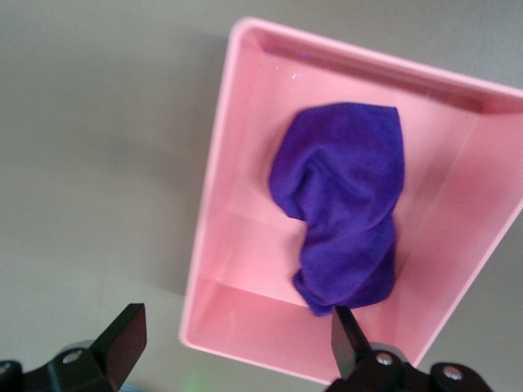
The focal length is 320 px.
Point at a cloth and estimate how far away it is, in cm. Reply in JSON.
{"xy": [346, 204], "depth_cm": 33.3}
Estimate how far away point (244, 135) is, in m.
0.341
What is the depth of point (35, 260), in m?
0.451
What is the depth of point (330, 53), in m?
0.255
